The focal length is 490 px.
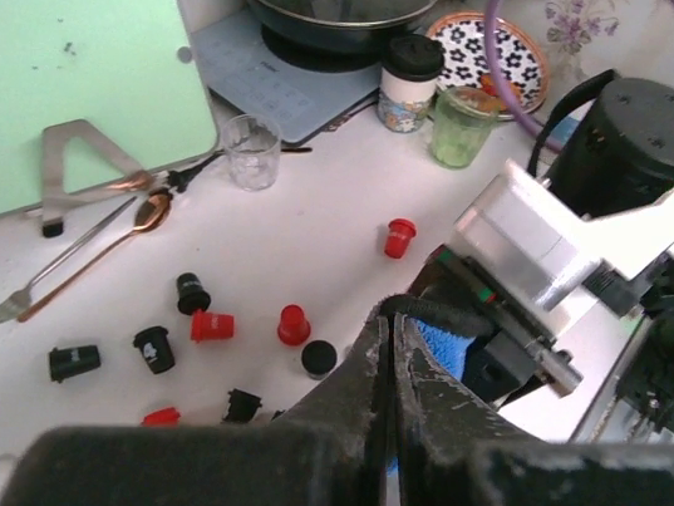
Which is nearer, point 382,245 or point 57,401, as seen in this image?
point 57,401

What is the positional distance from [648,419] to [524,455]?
58.8 cm

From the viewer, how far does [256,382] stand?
0.514 metres

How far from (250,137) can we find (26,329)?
0.348m

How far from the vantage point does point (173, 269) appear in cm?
58.6

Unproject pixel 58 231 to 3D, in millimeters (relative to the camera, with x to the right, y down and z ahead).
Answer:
(-333, -25, 601)

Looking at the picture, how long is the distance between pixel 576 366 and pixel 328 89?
492 millimetres

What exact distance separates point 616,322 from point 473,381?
468 millimetres

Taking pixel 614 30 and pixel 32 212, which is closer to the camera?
pixel 32 212

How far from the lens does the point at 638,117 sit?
0.195 m

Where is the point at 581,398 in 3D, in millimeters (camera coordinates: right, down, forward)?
(265, 158, 515)

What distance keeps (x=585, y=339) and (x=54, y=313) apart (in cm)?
59.8

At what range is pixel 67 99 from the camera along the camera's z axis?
543 mm

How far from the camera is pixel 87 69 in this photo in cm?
54.0

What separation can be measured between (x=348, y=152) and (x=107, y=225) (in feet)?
1.087

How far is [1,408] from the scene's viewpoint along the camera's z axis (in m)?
0.488

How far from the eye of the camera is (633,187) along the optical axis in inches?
7.62

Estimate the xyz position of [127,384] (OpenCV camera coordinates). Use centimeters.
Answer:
(-21.2, 13.4, 50.6)

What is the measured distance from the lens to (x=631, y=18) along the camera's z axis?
678mm

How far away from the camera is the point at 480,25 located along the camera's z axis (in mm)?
784

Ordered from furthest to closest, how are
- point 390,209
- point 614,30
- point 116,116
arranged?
point 614,30 → point 390,209 → point 116,116

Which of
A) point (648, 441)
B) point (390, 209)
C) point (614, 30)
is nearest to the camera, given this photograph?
point (648, 441)
